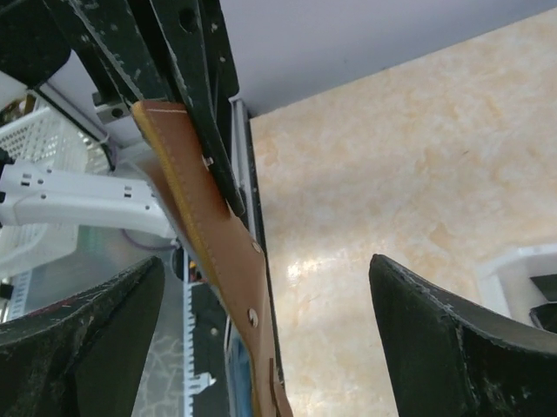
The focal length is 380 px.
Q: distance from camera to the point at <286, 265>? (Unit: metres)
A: 0.555m
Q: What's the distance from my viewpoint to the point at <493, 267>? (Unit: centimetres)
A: 41.3cm
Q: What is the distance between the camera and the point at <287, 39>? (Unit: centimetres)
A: 65.0cm
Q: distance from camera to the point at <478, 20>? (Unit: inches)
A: 25.7in
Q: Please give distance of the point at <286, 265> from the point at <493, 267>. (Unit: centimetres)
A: 26.7cm
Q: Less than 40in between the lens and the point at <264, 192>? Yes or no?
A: yes
